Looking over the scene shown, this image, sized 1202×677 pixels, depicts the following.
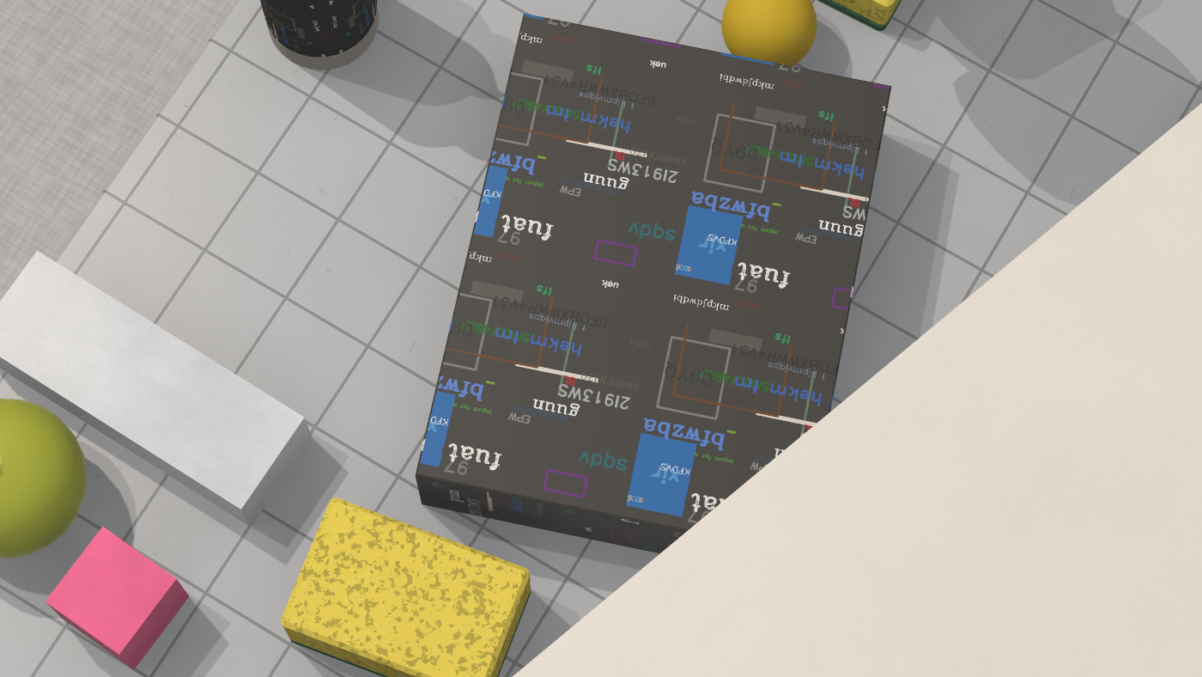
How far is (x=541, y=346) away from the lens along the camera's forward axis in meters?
1.084

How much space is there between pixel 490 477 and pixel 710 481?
91 mm

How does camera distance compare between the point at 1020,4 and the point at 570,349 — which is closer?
the point at 570,349

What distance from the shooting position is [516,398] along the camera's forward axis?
107.7cm

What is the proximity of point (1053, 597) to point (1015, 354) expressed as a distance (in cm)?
4.8

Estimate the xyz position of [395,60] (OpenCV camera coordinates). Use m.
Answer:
(-0.094, -0.127, 1.178)

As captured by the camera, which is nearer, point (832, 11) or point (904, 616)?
point (904, 616)

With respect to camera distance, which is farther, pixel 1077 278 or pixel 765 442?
pixel 765 442

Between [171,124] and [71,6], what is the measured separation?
0.785 meters

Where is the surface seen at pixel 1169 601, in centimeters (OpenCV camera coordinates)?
(10.8, 5.0, 48.9)

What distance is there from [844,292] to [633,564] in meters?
0.148

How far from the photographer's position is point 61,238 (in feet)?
6.107

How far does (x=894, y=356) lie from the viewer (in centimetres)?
114.1

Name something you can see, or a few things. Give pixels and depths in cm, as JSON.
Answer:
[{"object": "block", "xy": [147, 389], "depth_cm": 109.8}]

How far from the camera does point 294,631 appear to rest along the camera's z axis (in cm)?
106.7

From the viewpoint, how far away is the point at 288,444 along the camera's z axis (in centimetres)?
109.7

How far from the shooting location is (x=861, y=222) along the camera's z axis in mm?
1102

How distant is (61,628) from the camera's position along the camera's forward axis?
110.1cm
